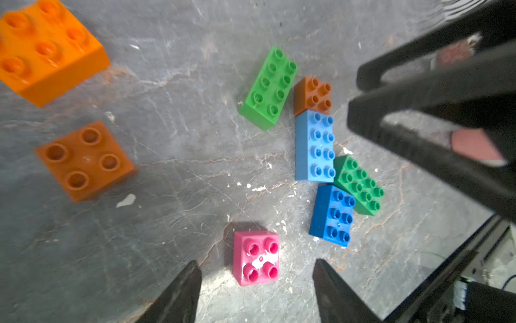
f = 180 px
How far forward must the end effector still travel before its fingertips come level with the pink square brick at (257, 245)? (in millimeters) Approximately 30 millimeters.
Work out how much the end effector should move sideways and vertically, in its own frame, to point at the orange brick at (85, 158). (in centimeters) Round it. Move 9 centimeters to the left and 5 centimeters up.
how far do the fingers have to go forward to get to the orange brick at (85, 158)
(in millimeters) Approximately 27 millimeters.
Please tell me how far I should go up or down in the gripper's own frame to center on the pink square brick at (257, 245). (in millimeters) It's 21 millimeters down.
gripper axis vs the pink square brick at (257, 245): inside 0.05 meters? Yes
